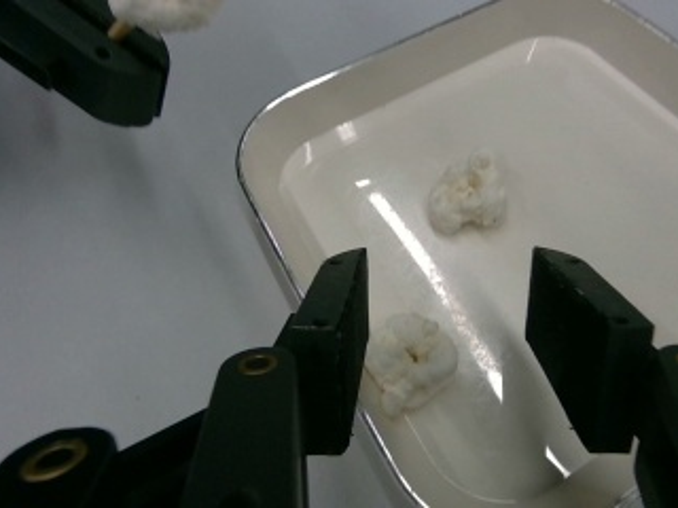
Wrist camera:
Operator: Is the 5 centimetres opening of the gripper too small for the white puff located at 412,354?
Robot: nope
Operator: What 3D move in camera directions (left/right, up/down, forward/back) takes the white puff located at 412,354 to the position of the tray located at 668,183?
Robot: right: 8.3 centimetres, up: 5.1 centimetres, forward: 2.2 centimetres
